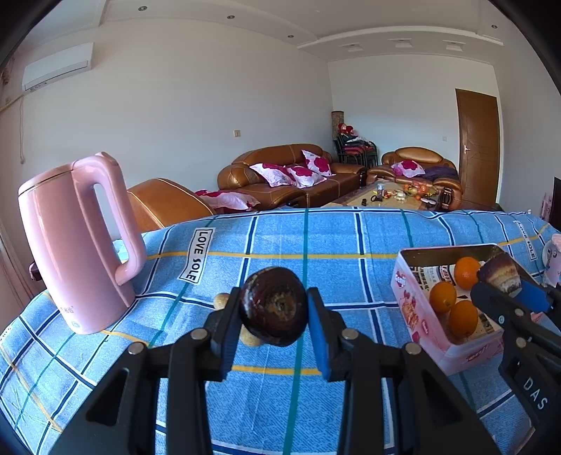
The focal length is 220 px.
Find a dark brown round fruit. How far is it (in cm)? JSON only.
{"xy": [274, 311], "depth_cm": 9.7}
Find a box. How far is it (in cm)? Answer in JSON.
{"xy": [414, 308], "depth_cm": 16.7}
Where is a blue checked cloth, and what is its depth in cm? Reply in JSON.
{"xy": [315, 238], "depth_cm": 29.4}
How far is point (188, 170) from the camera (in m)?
2.132
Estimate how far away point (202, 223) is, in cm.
34.4
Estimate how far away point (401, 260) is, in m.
0.208
